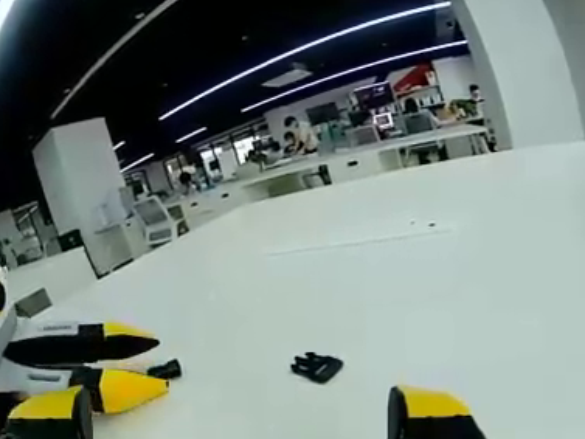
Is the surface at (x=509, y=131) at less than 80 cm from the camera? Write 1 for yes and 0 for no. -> 0
